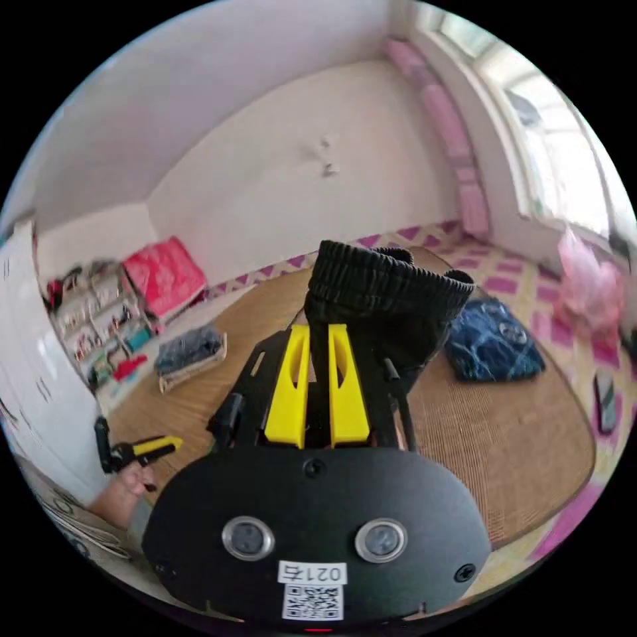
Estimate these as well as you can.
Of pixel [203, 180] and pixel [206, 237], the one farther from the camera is pixel [206, 237].
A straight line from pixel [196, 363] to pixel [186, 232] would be 3.19 m long.
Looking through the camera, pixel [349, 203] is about 2.22 m away.
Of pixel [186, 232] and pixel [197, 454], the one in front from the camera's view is pixel [197, 454].
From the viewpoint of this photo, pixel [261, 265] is 3.01 m away.
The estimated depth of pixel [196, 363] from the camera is 1.08 m.
